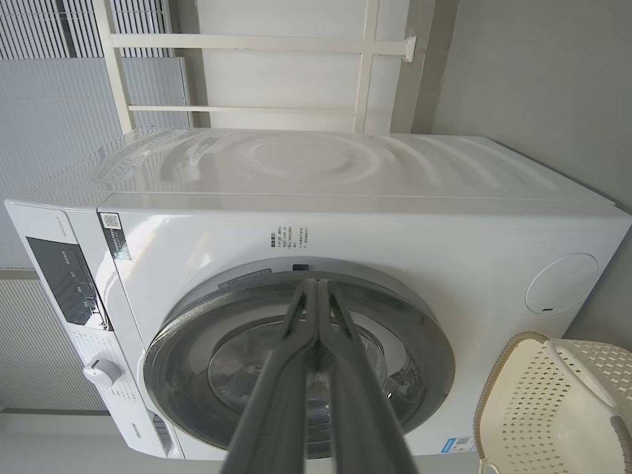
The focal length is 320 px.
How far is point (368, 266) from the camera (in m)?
0.401
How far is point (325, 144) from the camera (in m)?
0.576
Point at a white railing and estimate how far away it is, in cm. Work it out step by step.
Position in the image: (365, 47)
Endpoints: (106, 66), (371, 66)
Apparent span = 371 − 106 = 265 px
True span ≈ 72.9 cm
Depth = focal length × true span ÷ apparent span = 320 × 72.9 ÷ 265 = 88.0 cm
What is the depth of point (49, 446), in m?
1.575
